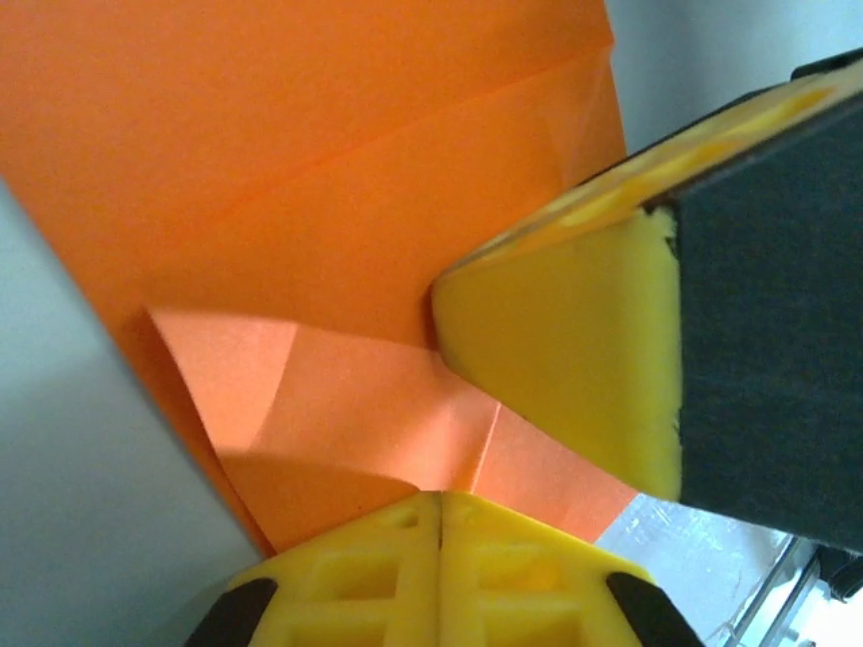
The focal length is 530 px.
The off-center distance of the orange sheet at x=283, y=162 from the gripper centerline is 21 mm to the left.
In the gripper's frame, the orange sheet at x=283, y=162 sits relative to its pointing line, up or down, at 61 mm up.
